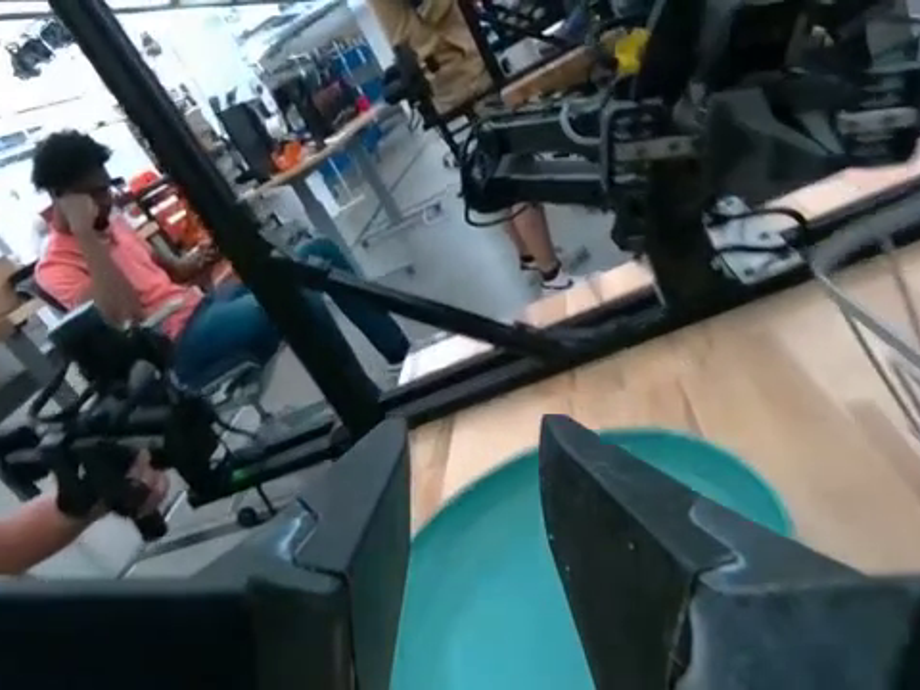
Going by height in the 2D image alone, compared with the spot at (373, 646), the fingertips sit higher.
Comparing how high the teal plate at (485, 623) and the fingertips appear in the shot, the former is lower.
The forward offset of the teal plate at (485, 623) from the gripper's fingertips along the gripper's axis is 21.0 cm.
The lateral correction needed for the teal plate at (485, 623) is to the right.
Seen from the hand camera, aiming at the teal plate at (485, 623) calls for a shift down.
